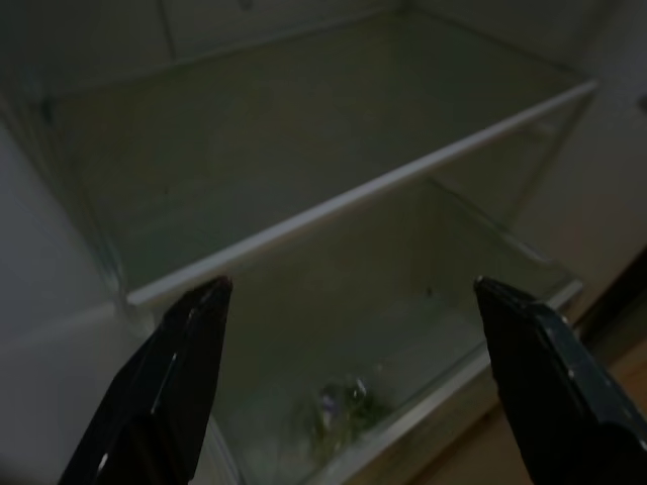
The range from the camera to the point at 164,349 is 7.5 cm.
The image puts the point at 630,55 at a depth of 34.0 cm.
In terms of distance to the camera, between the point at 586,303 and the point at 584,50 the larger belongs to the point at 586,303.
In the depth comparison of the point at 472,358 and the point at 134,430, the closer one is the point at 134,430.
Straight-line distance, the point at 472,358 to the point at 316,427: 20.9 cm.
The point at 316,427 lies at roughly 49.9 cm from the camera.
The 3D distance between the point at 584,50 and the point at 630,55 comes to 3.6 cm.
